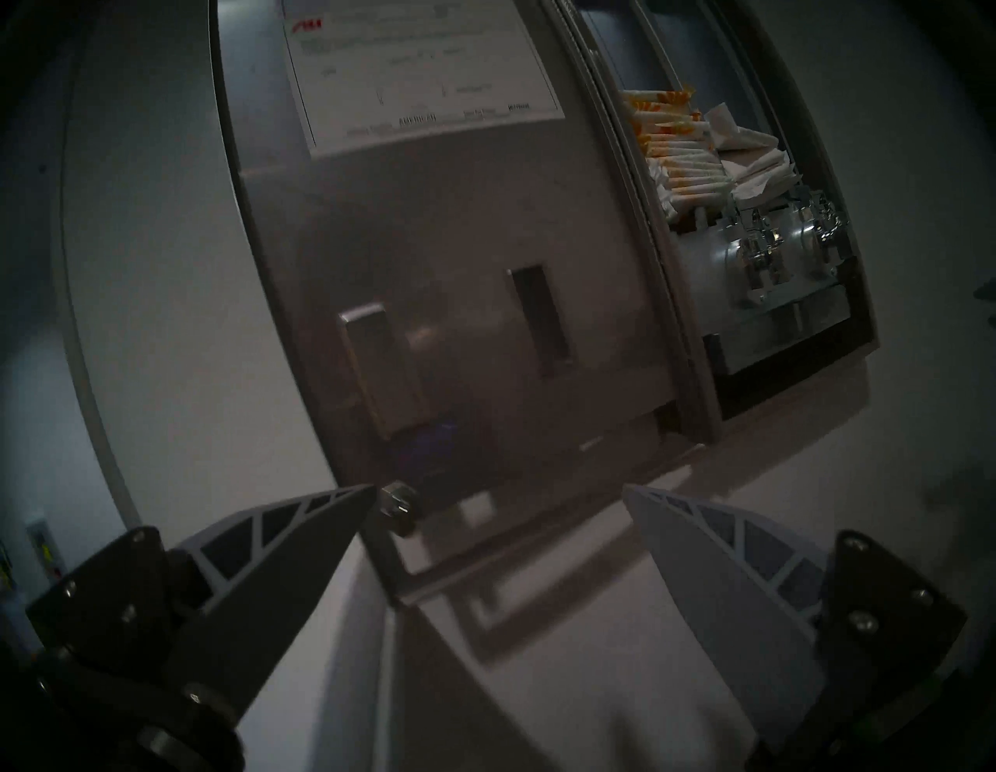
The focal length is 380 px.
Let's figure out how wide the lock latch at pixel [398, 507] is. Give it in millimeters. 26 mm, roughly.
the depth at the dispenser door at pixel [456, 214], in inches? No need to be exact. That's 11 in.
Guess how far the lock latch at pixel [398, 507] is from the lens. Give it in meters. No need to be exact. 0.26 m or so.
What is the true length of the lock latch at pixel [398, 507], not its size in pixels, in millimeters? It's 39 mm long.
